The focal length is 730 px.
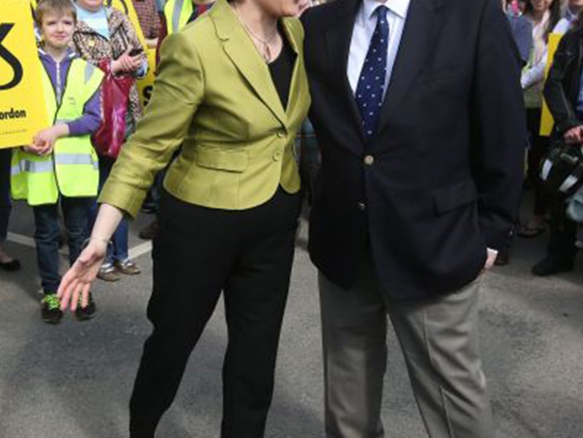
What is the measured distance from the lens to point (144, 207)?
21.8 ft

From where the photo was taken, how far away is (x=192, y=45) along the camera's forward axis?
2.10 meters

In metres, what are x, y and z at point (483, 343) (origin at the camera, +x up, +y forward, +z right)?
(-0.70, 4.09, 1.08)

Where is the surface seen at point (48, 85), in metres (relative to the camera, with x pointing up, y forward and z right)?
(0.80, 4.36, -1.46)

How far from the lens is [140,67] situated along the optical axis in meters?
4.92

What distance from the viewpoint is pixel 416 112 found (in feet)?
7.02

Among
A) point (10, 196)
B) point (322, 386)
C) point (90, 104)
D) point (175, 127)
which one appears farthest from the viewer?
point (10, 196)

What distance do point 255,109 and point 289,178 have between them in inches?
12.0

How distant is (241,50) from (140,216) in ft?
15.5

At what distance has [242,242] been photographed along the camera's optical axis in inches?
91.1

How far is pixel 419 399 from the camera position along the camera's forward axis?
95.7 inches

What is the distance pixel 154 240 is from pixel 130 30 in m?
3.24

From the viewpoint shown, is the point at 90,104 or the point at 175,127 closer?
the point at 175,127

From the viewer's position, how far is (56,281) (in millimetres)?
4488

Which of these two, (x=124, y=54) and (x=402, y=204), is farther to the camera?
(x=124, y=54)

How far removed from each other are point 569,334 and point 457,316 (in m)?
2.24

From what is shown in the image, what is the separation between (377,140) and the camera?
220 cm

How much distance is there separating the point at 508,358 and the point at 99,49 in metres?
3.24

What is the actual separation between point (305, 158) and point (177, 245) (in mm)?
3062

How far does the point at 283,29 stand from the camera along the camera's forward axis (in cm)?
233

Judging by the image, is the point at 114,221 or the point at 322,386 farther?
the point at 322,386

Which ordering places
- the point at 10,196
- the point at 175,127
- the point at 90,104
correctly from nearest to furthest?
1. the point at 175,127
2. the point at 90,104
3. the point at 10,196

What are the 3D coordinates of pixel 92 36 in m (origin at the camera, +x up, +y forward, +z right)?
(1.22, 4.85, -1.33)
